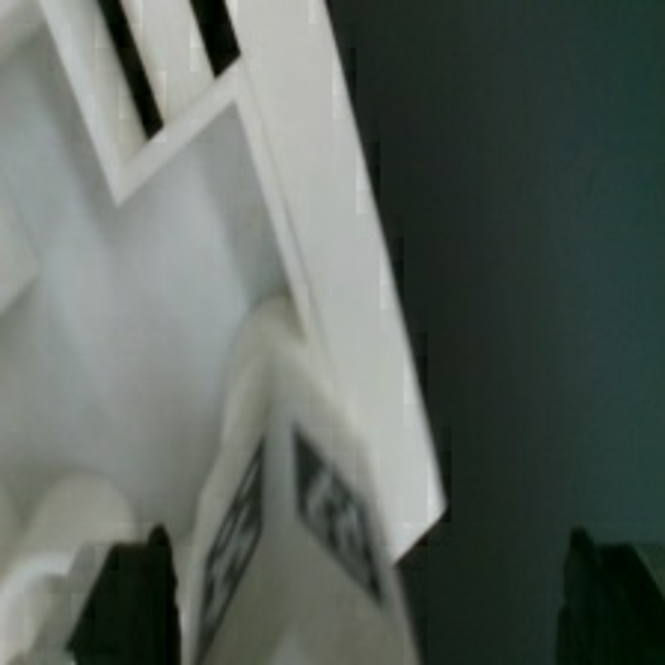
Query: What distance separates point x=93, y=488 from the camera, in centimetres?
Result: 14.6 cm
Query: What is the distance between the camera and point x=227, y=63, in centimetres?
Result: 13.4 cm
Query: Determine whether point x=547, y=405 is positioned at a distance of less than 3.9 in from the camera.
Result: no
